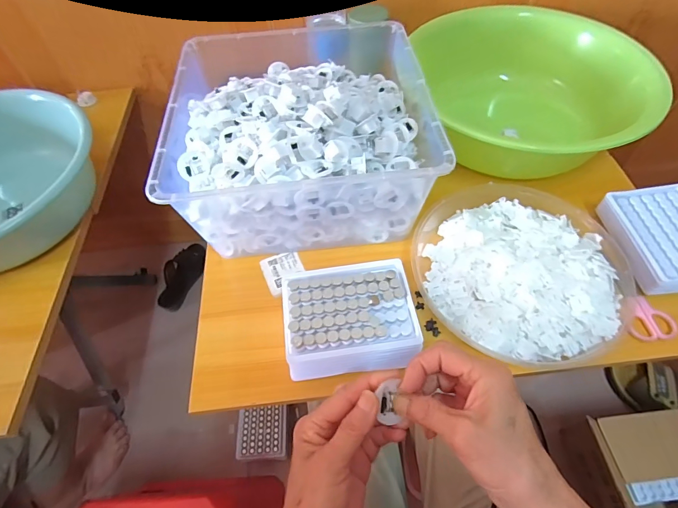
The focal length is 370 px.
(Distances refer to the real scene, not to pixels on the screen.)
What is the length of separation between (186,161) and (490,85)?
0.508m

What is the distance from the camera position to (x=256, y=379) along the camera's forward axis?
15.72 inches

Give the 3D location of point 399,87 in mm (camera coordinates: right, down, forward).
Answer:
(84, -231, 512)

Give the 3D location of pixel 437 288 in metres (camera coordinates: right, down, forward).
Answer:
(0.115, 0.040, 0.435)

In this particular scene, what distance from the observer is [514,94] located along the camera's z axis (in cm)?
61.6

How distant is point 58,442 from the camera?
0.568m

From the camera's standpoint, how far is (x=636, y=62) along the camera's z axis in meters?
0.495

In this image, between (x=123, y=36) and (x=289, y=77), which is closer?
(x=289, y=77)

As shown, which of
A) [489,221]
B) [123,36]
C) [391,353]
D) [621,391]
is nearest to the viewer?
[391,353]

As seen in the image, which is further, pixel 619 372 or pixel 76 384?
pixel 76 384

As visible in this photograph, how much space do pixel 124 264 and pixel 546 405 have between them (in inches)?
43.71

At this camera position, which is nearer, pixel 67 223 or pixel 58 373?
pixel 67 223

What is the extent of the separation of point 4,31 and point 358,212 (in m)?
0.694

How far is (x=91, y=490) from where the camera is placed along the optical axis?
29.99 inches

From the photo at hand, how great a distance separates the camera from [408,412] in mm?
265

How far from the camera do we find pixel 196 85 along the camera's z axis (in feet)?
1.748

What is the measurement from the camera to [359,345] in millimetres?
358

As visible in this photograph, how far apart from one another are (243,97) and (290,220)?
16.7cm

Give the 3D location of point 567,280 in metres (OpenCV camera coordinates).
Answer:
(0.246, 0.029, 0.399)

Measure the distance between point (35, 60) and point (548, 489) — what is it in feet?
3.093

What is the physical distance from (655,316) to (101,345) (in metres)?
1.085

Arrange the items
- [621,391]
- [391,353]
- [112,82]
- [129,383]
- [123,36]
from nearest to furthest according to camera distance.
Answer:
[391,353] < [123,36] < [112,82] < [621,391] < [129,383]

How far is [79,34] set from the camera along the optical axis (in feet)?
2.120
